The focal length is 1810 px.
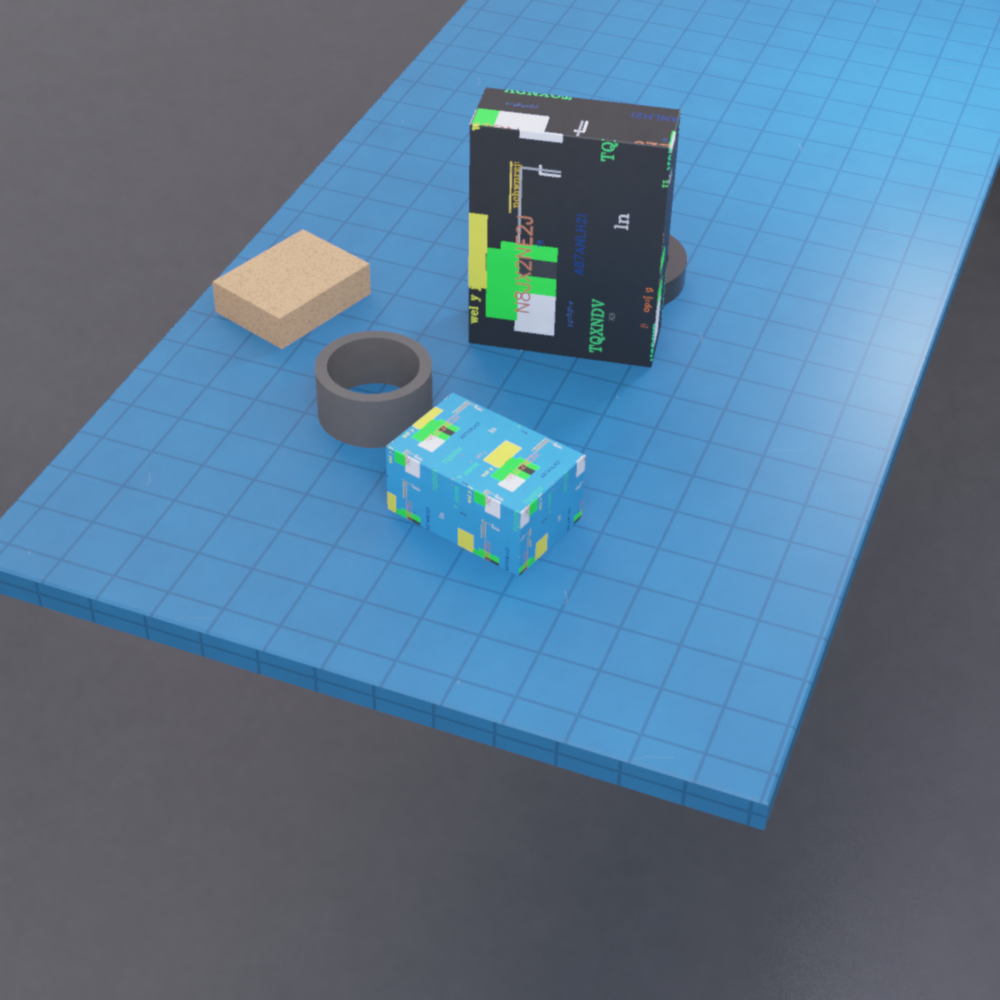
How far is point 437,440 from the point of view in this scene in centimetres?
137.4

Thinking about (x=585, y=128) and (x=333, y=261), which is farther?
(x=333, y=261)

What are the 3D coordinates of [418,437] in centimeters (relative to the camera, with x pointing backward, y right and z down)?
(-137.6, -6.2, -4.8)

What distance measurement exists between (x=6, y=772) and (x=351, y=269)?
929 mm

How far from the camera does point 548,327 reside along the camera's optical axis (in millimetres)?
1547

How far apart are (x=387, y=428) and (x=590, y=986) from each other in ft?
2.674

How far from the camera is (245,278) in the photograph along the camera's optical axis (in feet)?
5.201

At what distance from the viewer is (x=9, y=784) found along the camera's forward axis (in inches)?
85.89

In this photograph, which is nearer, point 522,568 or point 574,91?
point 522,568

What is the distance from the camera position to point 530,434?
138.1 cm

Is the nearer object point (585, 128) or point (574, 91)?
point (585, 128)

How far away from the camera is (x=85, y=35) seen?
3621 millimetres

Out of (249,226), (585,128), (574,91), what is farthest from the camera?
(249,226)

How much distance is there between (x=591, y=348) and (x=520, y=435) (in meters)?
0.200

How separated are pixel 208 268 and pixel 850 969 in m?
1.613

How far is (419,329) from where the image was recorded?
1590mm

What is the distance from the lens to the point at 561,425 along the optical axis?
149.3cm

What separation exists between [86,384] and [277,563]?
4.921 feet

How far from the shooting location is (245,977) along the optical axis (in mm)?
1984

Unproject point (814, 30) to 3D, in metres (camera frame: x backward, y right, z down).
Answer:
(-2.028, 0.353, -0.527)

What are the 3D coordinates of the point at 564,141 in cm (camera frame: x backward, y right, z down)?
(-142.5, 5.1, -28.3)

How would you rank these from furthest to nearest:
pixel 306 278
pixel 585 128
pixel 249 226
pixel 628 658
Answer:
1. pixel 249 226
2. pixel 306 278
3. pixel 585 128
4. pixel 628 658

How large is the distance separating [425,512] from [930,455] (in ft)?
4.821
